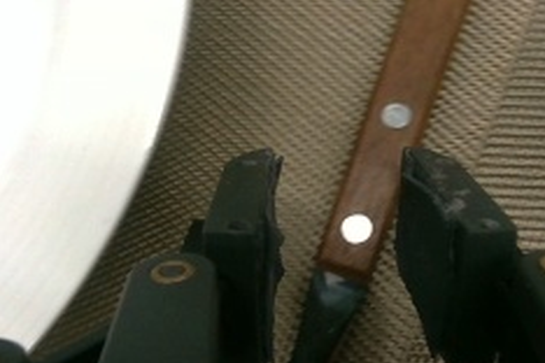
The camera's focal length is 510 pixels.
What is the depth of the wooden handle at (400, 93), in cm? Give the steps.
True size ≈ 1.3 cm
Opposite edges: (377, 85), (432, 105)
Apparent size = √((432 − 377)² + (105 − 85)²) = 59 px
Distance = focal length × true size / apparent size = 510 × 1.3 / 59 = 11.2 cm
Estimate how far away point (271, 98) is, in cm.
13.0
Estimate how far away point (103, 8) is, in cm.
10.5
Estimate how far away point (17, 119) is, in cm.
12.4
